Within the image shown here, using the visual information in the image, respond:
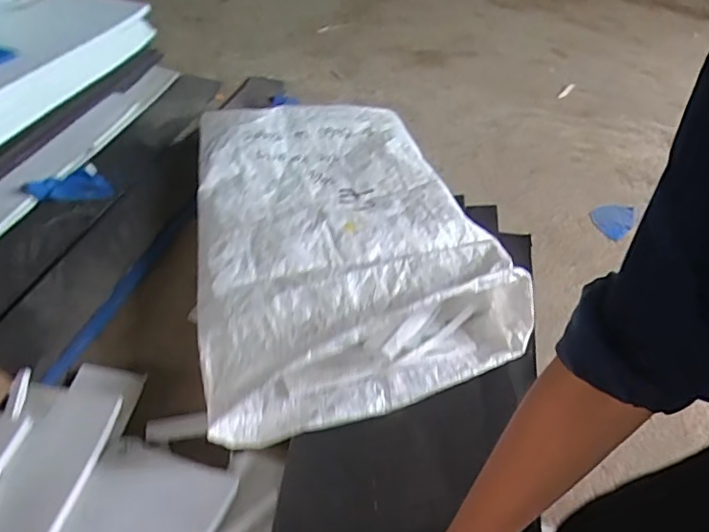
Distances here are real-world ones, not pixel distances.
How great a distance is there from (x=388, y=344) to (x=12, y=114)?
3.294ft

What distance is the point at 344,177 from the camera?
1034mm

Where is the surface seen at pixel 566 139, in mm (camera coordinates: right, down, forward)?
(594, -355, 1505)

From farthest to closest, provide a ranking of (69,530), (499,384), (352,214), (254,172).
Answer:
(254,172)
(352,214)
(499,384)
(69,530)

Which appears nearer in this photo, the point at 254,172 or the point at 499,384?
the point at 499,384

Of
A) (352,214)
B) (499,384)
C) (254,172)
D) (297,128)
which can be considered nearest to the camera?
(499,384)

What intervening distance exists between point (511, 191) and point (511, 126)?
34.6 centimetres

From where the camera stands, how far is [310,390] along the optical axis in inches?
28.94

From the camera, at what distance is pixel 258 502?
2.077ft

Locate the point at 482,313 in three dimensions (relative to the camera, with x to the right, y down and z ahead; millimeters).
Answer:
(202, 75, 847)

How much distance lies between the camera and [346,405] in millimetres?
714

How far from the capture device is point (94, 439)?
70.8 centimetres

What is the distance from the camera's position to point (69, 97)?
1.15m

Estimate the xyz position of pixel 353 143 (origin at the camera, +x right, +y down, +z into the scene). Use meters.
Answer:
(-0.002, -0.261, 1.128)

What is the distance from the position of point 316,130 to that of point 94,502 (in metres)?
0.79

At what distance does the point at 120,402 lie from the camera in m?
0.73

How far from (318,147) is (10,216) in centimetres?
64.8

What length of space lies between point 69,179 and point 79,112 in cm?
19.6

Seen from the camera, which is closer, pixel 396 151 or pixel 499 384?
pixel 499 384

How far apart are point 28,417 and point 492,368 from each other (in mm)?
636

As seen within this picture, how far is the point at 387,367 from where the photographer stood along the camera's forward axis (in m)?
0.76

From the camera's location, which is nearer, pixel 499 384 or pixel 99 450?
pixel 99 450

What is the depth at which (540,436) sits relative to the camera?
14.51 inches
